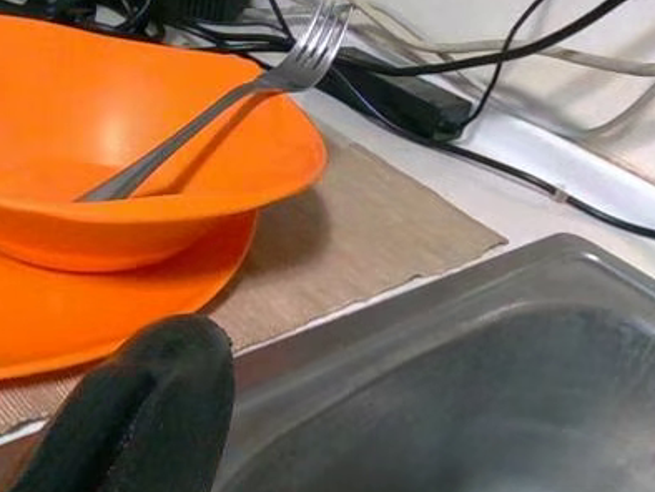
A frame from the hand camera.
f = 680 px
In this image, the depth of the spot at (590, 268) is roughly 41.2 cm.
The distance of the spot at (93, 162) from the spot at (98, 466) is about 30.6 cm.
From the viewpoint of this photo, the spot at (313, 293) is 32.1 cm away.
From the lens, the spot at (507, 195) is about 48.8 cm away.
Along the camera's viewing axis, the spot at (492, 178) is 50.9 cm out.
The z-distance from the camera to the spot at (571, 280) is 39.6 cm.
